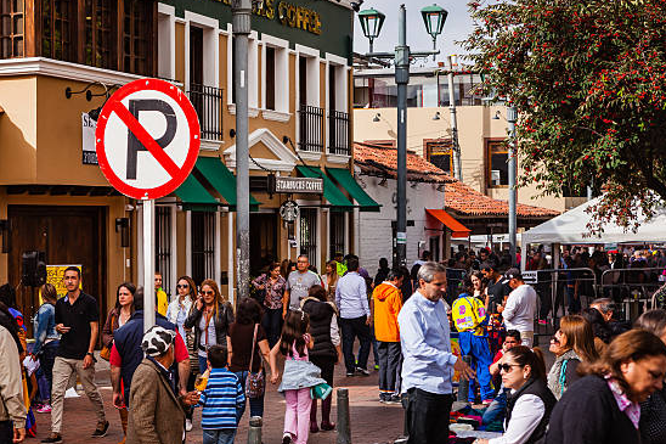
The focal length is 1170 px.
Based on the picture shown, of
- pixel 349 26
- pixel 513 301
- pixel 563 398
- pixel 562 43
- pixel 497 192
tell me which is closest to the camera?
pixel 563 398

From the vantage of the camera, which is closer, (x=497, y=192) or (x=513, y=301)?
(x=513, y=301)

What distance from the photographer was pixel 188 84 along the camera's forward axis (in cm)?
2345

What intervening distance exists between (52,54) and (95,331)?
705 cm

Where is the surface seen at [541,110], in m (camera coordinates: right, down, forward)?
(3.55, -1.90, 19.99)

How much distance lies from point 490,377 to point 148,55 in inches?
371

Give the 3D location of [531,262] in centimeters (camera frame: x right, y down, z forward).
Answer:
(558, 113, 3292)

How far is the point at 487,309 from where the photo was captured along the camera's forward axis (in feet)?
60.6

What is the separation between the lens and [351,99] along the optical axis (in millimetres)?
31408

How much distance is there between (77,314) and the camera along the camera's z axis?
13208 mm

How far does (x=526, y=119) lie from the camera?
20688 mm

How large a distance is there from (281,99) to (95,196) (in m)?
7.89

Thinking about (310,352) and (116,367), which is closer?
(116,367)

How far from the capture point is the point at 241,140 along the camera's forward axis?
52.9 feet

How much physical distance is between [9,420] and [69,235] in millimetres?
11971

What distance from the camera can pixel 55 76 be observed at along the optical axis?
1853 cm

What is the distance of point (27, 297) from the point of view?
1893cm

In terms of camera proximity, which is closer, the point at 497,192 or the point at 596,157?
the point at 596,157

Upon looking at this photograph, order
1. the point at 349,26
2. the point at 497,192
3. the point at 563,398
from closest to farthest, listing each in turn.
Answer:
the point at 563,398 < the point at 349,26 < the point at 497,192

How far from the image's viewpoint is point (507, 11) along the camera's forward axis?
64.9 ft

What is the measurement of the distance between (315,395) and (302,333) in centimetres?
69

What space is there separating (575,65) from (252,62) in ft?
28.8

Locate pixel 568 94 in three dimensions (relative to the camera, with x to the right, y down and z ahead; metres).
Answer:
(3.93, -2.13, 19.63)
